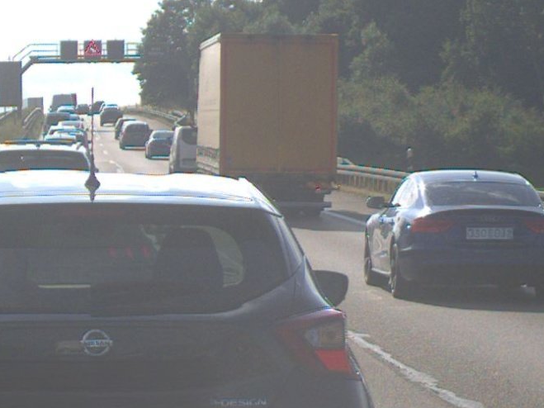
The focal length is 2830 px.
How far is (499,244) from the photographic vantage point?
2936 centimetres

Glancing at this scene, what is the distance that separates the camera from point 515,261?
1155 inches

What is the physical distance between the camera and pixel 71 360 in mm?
7936

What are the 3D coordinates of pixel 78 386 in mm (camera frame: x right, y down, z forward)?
(-555, 518, 8086)

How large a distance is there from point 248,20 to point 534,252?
1258 inches

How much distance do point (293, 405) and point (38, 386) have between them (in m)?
0.76

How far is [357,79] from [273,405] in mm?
52454

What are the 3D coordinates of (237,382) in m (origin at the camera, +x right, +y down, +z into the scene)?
(-0.10, 0.52, 8.24)

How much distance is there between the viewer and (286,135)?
6097cm

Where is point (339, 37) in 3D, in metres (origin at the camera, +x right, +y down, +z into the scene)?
(1.45, -3.54, 60.79)

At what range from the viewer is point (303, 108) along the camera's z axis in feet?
200

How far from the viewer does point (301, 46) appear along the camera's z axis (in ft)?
200

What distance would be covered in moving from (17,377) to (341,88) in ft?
174

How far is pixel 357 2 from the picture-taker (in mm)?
60952

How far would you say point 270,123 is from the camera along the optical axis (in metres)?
61.0

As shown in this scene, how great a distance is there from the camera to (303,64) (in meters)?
61.0
